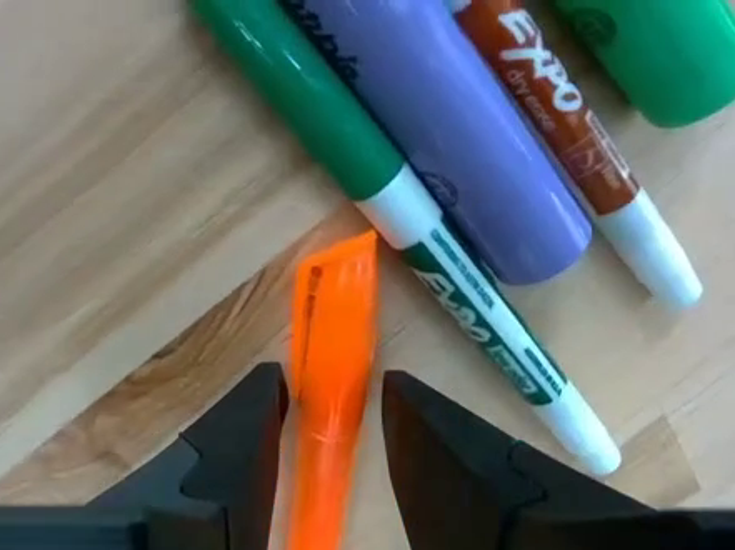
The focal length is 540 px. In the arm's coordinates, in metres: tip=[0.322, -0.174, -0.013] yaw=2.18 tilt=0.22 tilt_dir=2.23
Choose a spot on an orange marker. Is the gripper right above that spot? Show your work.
Orange marker: at (334, 300)
Spot straight below the gripper: (338, 399)
Offset right in the image ≈ -0.007 m
Offset up in the image ≈ 0.028 m
Image right, in the arm's axes = (cos(yaw), sin(yaw)) = (cos(2.18), sin(2.18)) = (-0.572, 0.820)
Image up, in the arm's axes = (-sin(yaw), cos(yaw)) = (-0.820, -0.572)
Move = offset right * image right + offset up * image up = -0.007 * (-0.572, 0.820) + 0.028 * (-0.820, -0.572) = (-0.019, -0.022) m
Target = tip + move = (0.322, -0.174) + (-0.019, -0.022) = (0.303, -0.196) m
Distance to move = sqrt((-0.019)^2 + (-0.022)^2) = 0.029 m
Lined up (within 0.02 m)? 0.029 >= 0.02, so no
